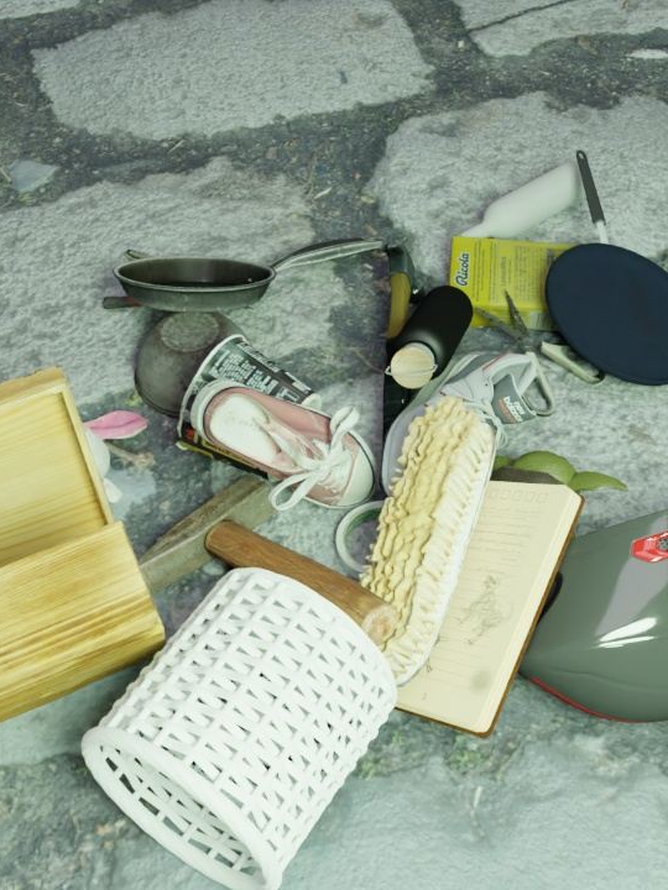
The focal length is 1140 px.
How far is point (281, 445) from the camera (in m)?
1.044
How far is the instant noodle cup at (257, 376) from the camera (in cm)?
118.6
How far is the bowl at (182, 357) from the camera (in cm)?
129.1
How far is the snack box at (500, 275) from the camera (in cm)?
135.3
